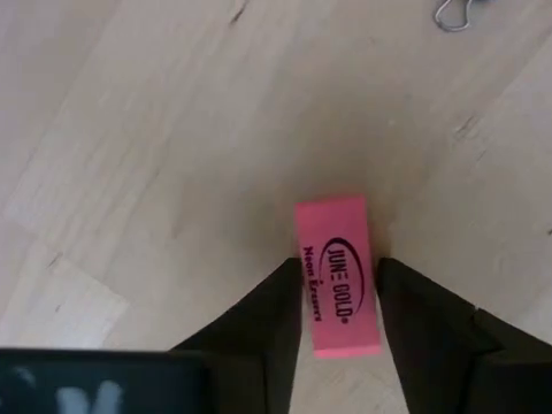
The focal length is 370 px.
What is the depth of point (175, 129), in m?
0.10
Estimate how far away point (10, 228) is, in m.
0.10
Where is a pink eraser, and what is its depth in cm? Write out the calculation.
Location: (336, 276)
Edge pixels: (328, 199), (346, 355)
Span in the image = sqrt((346 - 328)^2 + (355 - 199)^2) = 157 px
Physical span ≈ 4.2 cm
Distance = focal length * physical span / span in the image = 370 * 4.2 / 157 = 9.9 cm
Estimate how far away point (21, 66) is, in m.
0.10
